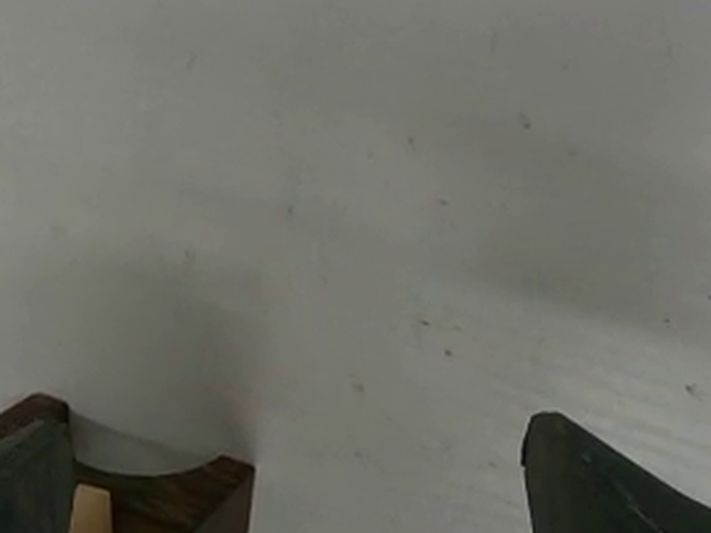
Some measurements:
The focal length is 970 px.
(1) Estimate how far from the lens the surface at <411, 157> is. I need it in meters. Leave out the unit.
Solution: 0.181
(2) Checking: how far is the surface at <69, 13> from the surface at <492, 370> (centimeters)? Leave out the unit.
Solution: 11.2
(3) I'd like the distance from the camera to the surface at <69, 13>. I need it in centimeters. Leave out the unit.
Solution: 19.9
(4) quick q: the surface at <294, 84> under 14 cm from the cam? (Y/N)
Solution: N
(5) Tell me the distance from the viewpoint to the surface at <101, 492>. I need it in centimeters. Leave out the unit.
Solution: 19.0
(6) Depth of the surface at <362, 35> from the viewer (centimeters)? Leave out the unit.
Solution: 17.8
